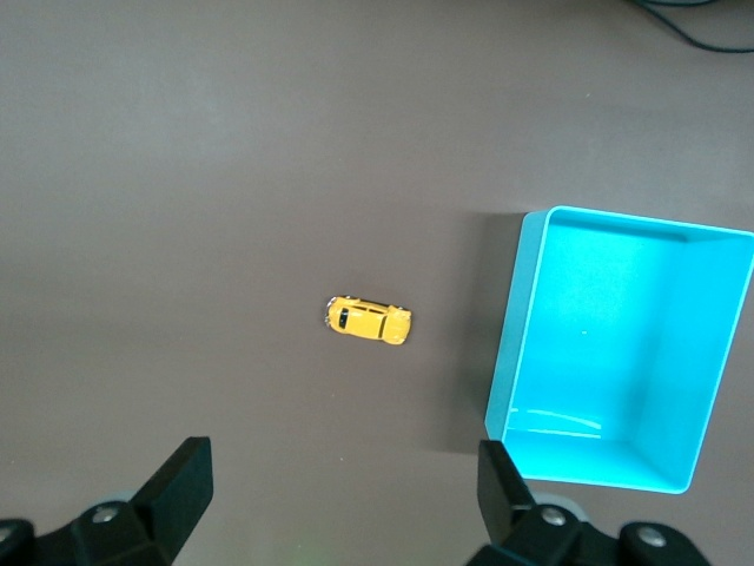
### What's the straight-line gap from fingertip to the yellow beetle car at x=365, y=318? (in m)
0.392

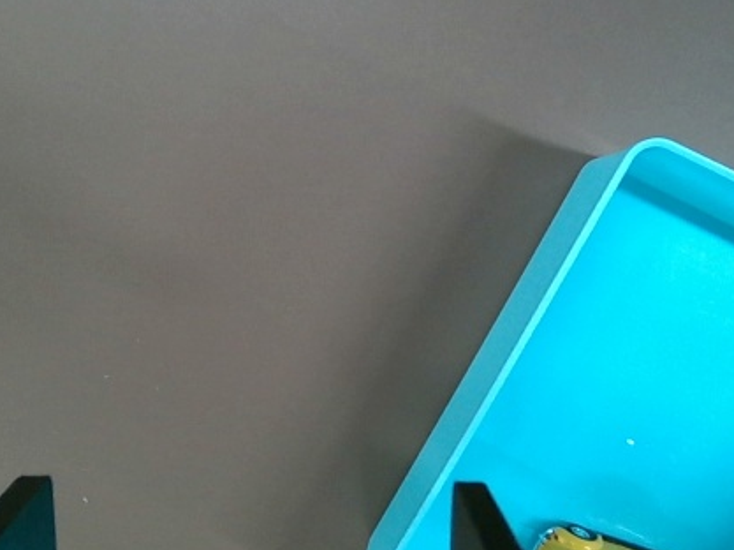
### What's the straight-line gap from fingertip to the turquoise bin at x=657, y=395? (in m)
0.341

